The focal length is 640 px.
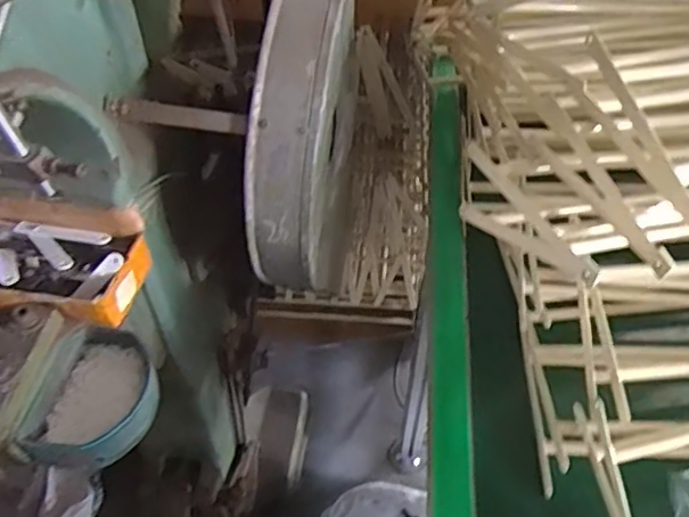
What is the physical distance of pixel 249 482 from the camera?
1.311 m

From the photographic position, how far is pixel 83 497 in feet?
4.316

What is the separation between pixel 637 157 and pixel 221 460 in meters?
0.986

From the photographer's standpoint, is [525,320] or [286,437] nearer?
[525,320]

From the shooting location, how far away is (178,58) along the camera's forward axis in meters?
1.220

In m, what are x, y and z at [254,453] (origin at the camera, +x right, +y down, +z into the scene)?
(-0.192, 0.420, 1.381)

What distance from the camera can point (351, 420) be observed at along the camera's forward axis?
1.617 m

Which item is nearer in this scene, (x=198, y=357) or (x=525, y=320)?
(x=525, y=320)

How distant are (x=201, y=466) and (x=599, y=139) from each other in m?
1.002

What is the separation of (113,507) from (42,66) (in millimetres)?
1037

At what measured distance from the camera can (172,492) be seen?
1.303 meters

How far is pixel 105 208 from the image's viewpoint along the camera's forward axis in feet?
2.289

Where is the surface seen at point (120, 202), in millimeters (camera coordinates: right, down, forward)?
(-237, -60, 686)

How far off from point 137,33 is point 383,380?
3.840ft

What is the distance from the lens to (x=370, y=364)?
1735mm

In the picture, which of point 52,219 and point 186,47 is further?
point 186,47

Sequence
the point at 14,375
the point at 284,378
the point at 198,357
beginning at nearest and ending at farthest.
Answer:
the point at 14,375
the point at 198,357
the point at 284,378

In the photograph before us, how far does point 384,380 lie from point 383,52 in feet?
2.745

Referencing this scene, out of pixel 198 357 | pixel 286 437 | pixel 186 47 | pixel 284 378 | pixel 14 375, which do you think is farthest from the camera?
pixel 284 378

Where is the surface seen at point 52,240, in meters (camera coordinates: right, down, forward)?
(-0.317, -0.019, 0.712)

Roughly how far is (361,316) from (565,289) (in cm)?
102.2

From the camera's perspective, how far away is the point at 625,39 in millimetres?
858

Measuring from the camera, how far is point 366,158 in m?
1.403
